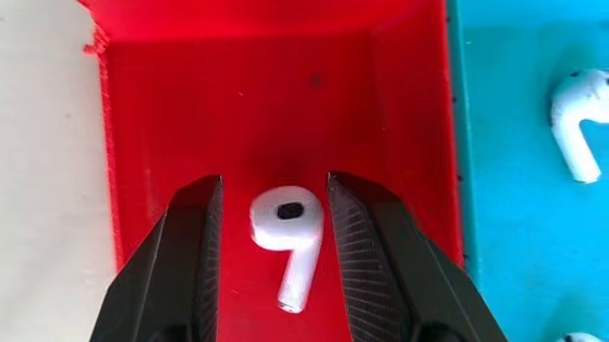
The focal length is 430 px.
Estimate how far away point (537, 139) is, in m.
0.138
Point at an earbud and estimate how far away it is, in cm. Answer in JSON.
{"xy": [285, 212], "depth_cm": 10.9}
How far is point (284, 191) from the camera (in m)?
0.110
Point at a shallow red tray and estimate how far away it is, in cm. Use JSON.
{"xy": [201, 64], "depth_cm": 11.7}
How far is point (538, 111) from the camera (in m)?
0.138
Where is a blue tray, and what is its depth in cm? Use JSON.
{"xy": [520, 222], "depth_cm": 13.7}
